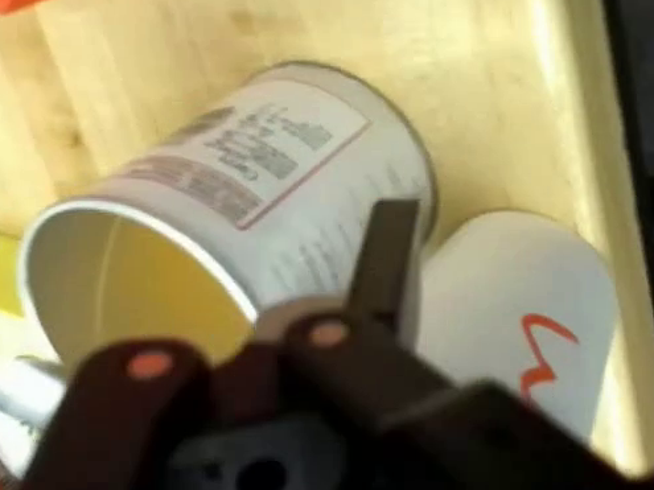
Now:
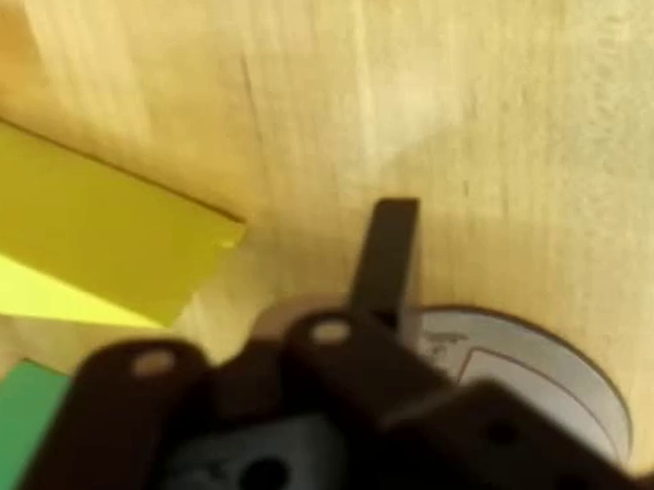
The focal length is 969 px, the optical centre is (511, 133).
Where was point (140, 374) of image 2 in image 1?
on the gripper
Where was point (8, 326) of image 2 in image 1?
hidden
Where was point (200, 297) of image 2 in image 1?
hidden
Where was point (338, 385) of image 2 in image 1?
on the gripper
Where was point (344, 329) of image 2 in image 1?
on the gripper
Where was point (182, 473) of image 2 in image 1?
on the gripper
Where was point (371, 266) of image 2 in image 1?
on the gripper
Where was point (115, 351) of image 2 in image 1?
on the gripper
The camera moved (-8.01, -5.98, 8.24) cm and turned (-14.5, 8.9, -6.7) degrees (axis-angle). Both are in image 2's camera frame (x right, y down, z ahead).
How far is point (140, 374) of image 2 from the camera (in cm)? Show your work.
Same point in image 1: it moves with the camera, so can't triangulate
Estimated depth ≈ 10.2 cm
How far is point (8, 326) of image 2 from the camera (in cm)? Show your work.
Same point in image 1: hidden, so can't triangulate
Estimated depth ≈ 32.1 cm
